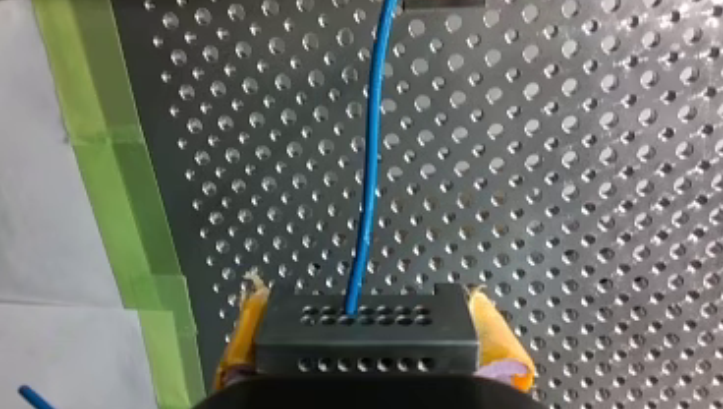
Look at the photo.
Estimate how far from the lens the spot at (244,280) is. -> 39.7 centimeters.
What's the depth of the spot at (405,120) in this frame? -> 34.9 centimeters.
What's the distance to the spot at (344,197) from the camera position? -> 36.7 centimeters.
